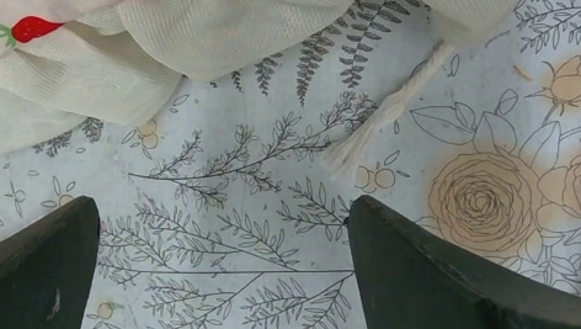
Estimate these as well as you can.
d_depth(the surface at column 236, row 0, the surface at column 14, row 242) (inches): 2.6
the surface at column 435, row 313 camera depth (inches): 3.7
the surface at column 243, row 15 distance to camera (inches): 7.0
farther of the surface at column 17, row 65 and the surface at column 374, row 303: surface at column 17, row 65
